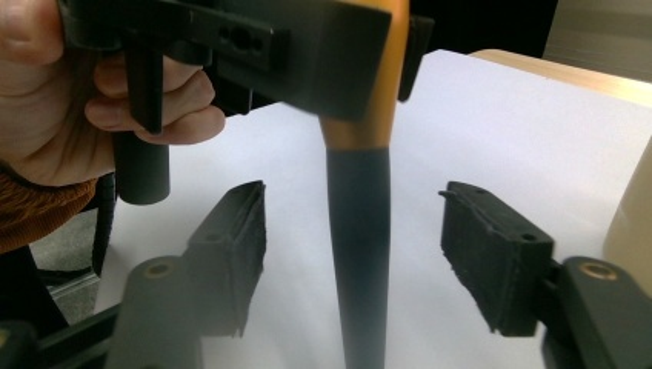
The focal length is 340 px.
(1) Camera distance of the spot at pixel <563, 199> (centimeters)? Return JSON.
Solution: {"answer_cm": 23.8}
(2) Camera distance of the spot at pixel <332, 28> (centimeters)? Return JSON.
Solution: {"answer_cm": 5.0}
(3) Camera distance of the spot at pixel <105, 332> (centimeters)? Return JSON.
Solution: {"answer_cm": 8.3}
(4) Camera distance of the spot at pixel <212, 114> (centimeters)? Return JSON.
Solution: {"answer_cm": 15.3}
